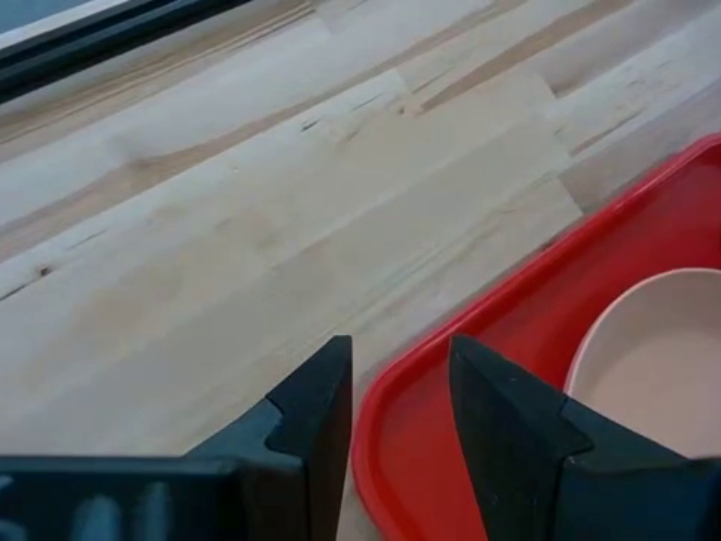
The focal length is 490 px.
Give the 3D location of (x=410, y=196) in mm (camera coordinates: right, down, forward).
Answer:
(37, -55, 362)

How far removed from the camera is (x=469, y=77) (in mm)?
394

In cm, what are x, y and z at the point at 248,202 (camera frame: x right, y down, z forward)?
(-7.7, -4.7, 33.5)

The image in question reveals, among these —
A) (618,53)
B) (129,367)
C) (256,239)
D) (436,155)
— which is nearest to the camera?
(129,367)

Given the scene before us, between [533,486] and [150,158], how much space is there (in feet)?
1.071

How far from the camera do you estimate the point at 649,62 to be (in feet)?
1.440

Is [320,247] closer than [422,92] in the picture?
Yes

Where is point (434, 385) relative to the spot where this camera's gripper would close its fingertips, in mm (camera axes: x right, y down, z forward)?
(41, 59, 225)

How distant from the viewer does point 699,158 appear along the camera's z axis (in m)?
0.408

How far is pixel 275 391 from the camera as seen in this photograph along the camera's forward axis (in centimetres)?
7.6

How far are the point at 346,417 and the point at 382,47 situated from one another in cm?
35.7

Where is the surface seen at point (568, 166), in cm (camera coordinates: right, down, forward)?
(17.0, -8.6, 39.7)

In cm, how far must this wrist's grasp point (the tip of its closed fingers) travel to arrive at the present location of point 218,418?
23.1

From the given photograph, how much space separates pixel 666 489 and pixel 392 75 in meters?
0.377

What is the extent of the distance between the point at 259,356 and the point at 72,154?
7.10 inches

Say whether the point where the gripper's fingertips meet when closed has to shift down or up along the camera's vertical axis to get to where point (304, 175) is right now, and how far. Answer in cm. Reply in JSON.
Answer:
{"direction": "up", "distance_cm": 8.8}

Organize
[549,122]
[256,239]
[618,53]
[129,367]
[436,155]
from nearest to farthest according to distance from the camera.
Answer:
[129,367] → [256,239] → [436,155] → [549,122] → [618,53]

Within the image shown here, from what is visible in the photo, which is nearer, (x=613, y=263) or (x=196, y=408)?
(x=196, y=408)

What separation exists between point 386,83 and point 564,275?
202 mm

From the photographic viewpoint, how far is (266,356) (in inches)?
12.52

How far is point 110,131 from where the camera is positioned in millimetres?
325

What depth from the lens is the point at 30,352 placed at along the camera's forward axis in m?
0.290

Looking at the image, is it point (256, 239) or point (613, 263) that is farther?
point (613, 263)

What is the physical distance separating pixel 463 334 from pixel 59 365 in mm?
257

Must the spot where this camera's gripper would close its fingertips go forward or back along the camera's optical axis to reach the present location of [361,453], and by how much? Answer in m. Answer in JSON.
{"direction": "forward", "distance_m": 0.187}

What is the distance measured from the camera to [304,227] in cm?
34.0

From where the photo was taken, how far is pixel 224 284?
32.1cm
